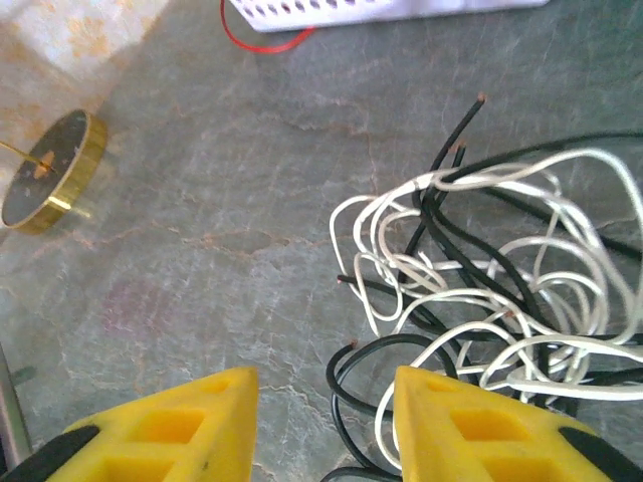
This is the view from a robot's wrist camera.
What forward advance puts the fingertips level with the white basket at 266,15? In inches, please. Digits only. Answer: 11.7
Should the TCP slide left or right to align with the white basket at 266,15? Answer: left
